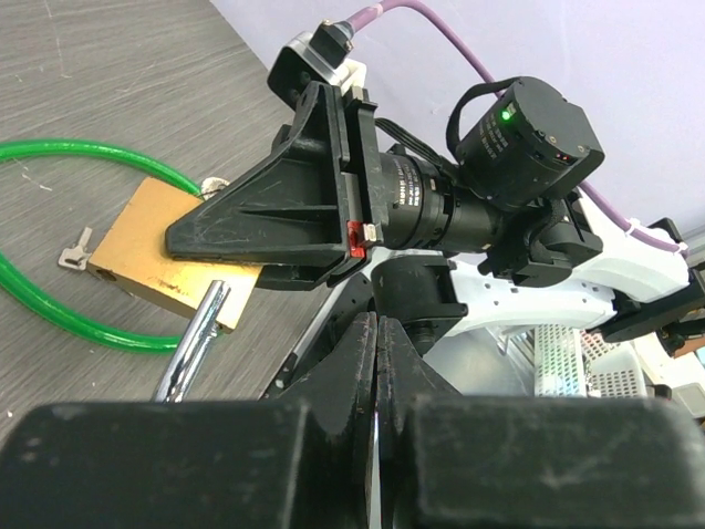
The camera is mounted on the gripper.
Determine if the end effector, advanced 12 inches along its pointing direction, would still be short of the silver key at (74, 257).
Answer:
No.
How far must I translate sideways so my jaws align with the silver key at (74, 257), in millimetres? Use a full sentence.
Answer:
The left-right offset of the silver key at (74, 257) with respect to the end effector is 226 millimetres left.
